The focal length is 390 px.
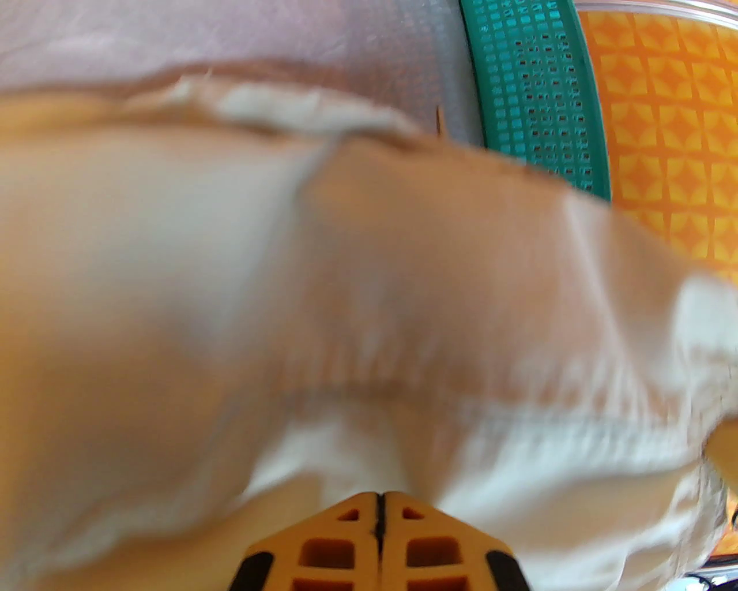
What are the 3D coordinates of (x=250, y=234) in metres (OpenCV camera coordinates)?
(-0.033, -0.020, 0.103)

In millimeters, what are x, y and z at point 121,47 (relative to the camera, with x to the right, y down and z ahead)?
(-63, -66, 62)

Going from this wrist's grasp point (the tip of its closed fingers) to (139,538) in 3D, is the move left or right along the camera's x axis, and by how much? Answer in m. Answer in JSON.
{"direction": "left", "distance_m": 0.057}

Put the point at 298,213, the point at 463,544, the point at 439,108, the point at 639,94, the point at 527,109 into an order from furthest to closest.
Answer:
the point at 639,94 > the point at 527,109 > the point at 439,108 > the point at 298,213 > the point at 463,544

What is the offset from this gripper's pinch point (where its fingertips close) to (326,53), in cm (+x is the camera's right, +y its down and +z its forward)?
(-1.2, -14.7, 3.6)

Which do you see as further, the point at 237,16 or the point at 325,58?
the point at 325,58

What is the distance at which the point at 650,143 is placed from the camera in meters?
0.368

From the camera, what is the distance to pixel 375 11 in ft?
0.502

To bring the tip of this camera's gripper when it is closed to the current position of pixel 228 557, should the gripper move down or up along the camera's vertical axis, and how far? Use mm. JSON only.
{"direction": "down", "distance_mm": 28}

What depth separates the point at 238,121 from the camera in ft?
0.326

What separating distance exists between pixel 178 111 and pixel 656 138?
54.4 centimetres

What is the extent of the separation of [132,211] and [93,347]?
33mm

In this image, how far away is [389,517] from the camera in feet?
0.238

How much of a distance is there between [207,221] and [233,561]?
0.097 meters

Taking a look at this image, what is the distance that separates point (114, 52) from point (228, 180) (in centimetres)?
5.2

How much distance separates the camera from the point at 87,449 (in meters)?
0.065

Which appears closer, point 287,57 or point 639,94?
point 287,57

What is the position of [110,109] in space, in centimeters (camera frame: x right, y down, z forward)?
(-6.2, -4.7, 6.5)

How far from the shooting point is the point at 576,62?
21.2 centimetres

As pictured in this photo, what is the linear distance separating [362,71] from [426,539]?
0.174 metres

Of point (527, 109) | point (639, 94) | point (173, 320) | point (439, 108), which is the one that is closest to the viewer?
point (173, 320)

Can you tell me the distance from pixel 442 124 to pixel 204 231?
18.4 cm

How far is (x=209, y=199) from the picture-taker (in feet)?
0.302

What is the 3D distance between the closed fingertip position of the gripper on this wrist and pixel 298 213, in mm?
77

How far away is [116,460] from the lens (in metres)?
0.071

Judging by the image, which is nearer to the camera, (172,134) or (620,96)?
(172,134)

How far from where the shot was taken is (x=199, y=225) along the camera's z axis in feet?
0.299
